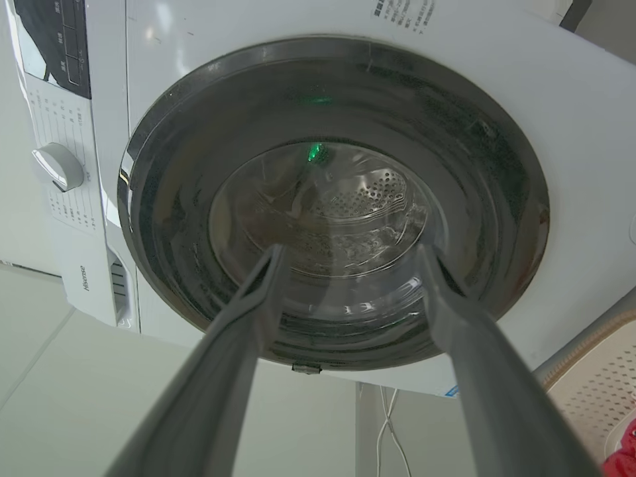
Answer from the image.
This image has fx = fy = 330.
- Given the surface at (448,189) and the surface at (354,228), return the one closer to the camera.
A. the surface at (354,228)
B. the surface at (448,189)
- B
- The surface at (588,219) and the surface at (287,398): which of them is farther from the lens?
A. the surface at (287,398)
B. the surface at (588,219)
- A
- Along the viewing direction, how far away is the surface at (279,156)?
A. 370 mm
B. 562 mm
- A
